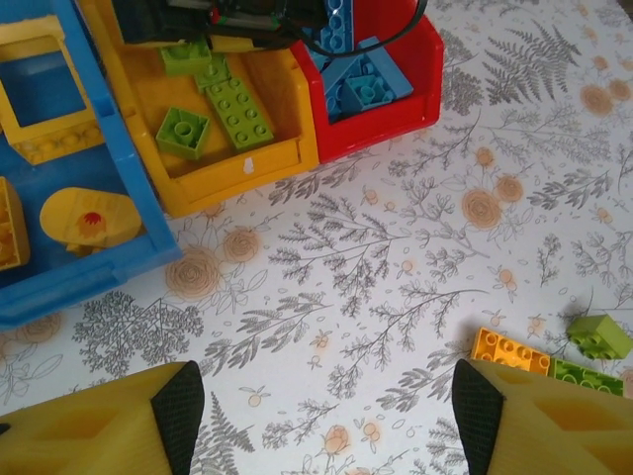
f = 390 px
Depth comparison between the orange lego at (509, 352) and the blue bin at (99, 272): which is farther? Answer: orange lego
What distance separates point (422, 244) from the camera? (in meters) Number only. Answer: 0.336
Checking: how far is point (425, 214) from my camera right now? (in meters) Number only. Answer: 0.345
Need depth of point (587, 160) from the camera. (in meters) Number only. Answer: 0.401
